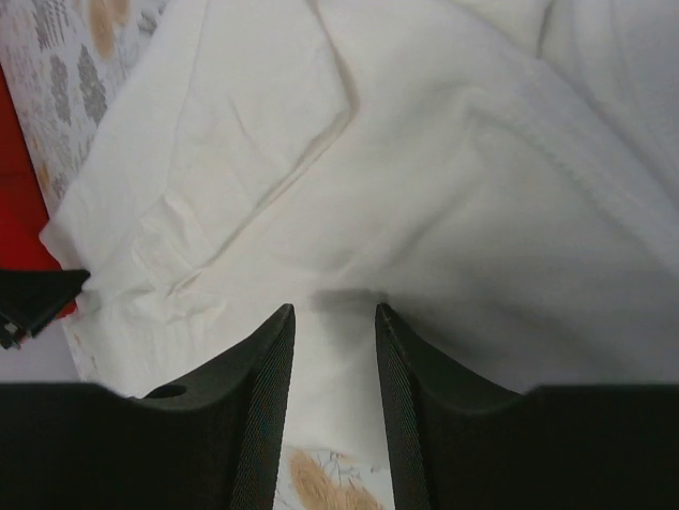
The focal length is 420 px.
Check whether the distance from the camera to point (504,309) is below 27cm.
Answer: yes
Check whether the distance from the camera to point (297,314) is below 30cm.
Answer: yes
Check whether the distance from the camera to point (229,368) is below 20cm.
Answer: yes
Check whether the distance from the camera to point (483,130) is below 8cm.
Answer: no
Check whether the distance from the camera to point (228,378) is below 5cm.
Answer: no
Check whether the distance from the camera to point (587,360) is below 5cm.
Answer: no
How far off is point (334,350) from whoever took this picture? In cm, please. Digits only.
Answer: 17.8
